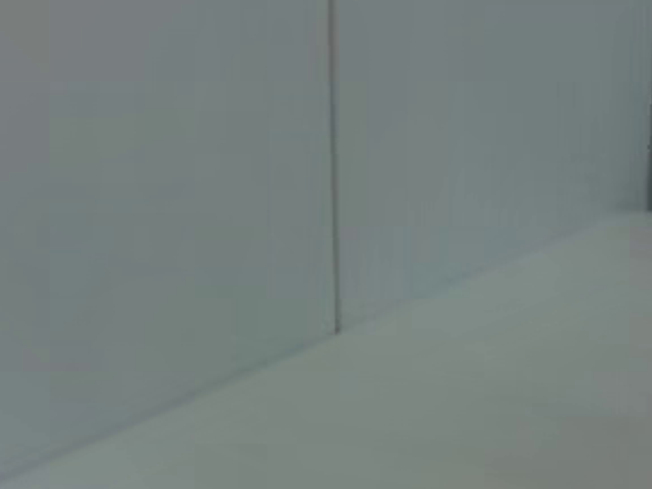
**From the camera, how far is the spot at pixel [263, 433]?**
0.596 m

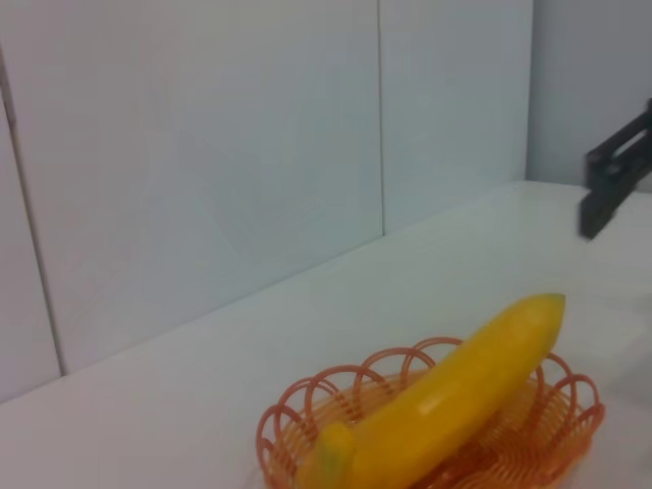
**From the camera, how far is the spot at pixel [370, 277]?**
0.597 m

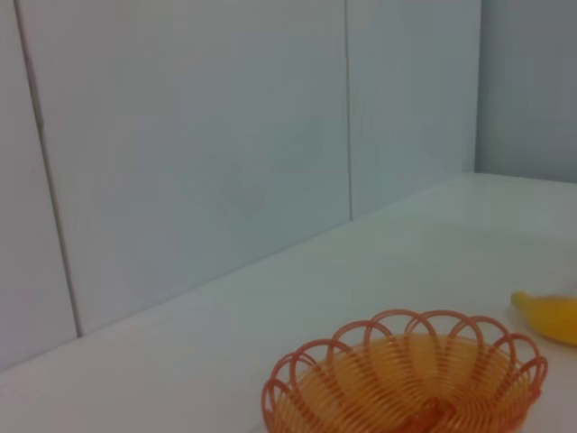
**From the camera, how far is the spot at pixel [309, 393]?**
0.333 m

